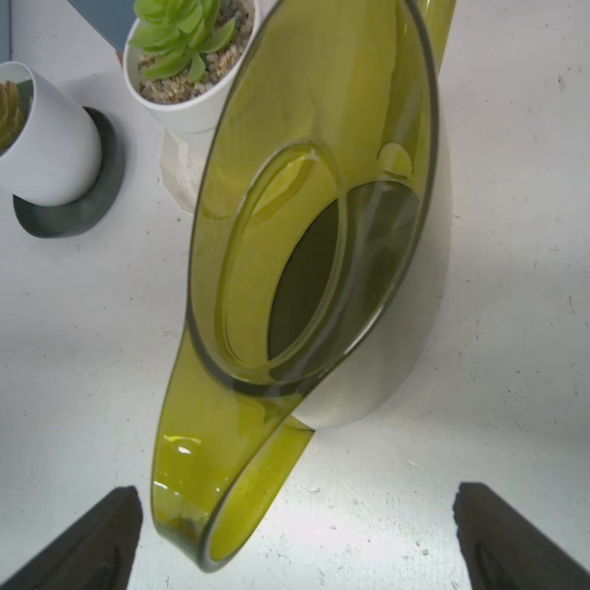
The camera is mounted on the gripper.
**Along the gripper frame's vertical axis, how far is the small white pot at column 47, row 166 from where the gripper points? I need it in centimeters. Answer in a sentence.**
The up/down move of the end effector in its own frame that lines it up with the small white pot at column 47, row 166 is 6.2 centimeters up.

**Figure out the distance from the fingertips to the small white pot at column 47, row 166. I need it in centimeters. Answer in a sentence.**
The small white pot at column 47, row 166 lies roughly 32.6 centimeters from the fingertips.

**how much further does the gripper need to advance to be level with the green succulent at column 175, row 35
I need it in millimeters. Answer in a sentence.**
Ignoring sideways offset, the green succulent at column 175, row 35 is ahead of the fingertips along the tool axis by 170 millimeters.

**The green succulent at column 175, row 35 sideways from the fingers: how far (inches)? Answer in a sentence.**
The off-center distance of the green succulent at column 175, row 35 from the gripper centerline is 2.5 inches to the left.

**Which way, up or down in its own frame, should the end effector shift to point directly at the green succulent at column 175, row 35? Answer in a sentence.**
In the gripper's own frame, pointing straight at the green succulent at column 175, row 35 requires the gripper to move up.

